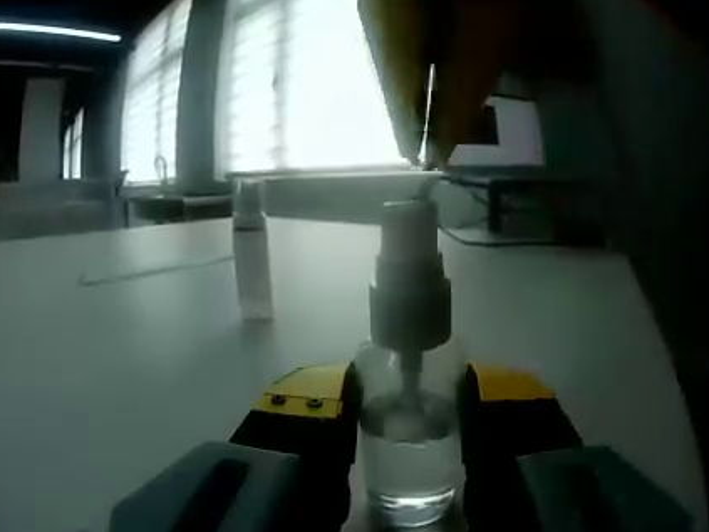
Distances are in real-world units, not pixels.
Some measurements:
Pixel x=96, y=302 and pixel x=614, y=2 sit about 128.4 cm from each other.
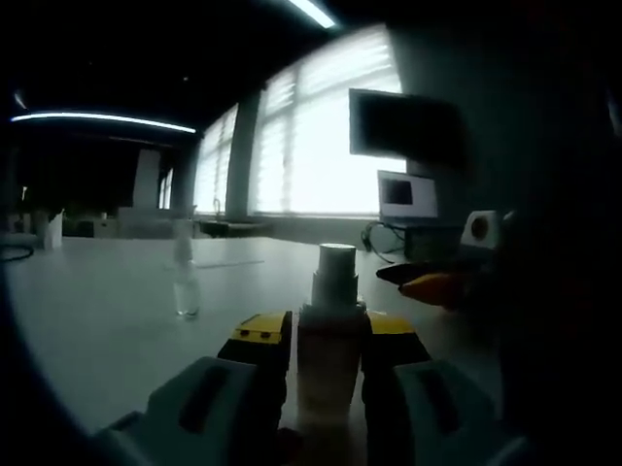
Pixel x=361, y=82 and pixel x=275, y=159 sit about 115.2 cm from each other.
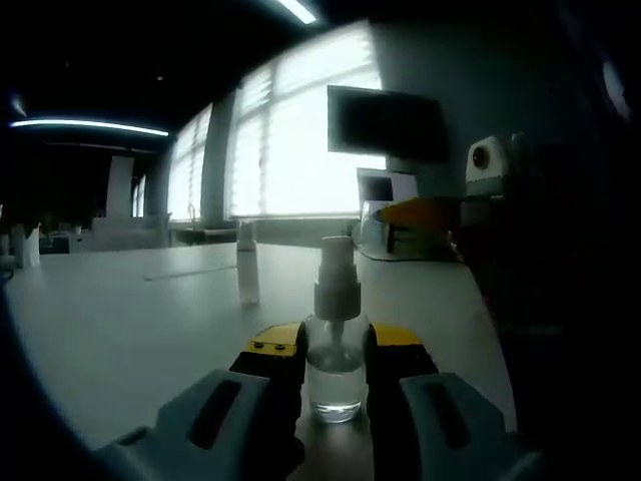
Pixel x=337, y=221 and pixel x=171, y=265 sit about 105.7 cm from each other.
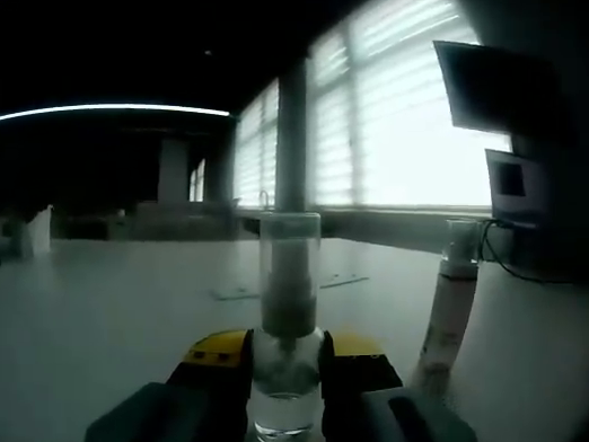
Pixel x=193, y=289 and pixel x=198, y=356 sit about 28.4 cm from each other.
